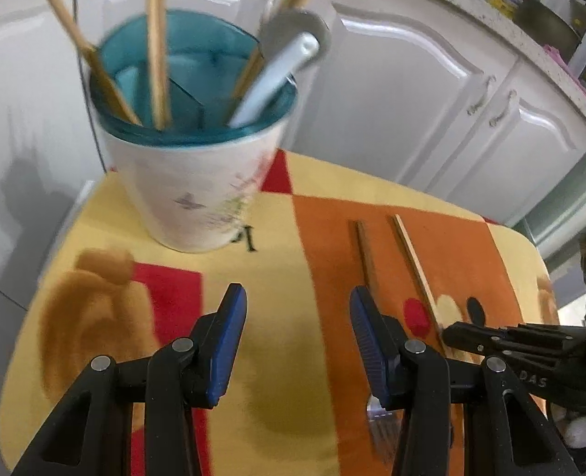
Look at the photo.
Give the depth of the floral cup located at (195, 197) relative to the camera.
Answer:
14.2 cm
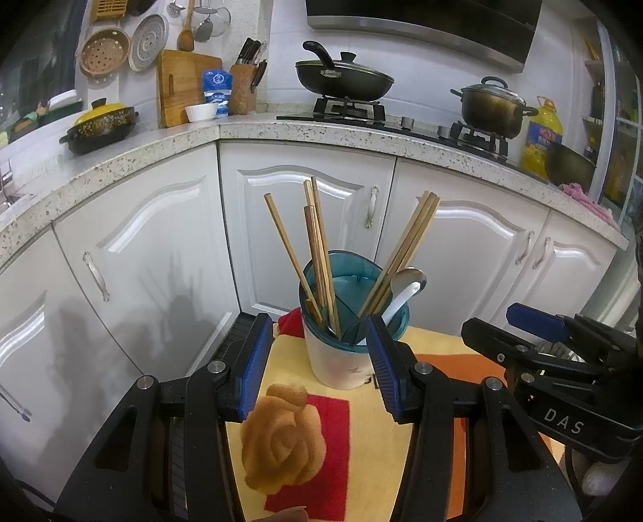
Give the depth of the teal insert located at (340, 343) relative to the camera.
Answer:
22.2 cm
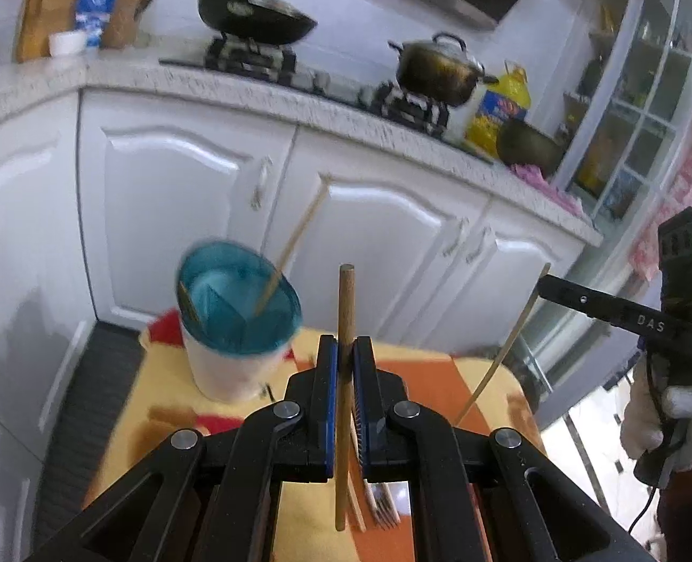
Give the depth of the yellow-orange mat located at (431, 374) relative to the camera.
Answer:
47.8 cm
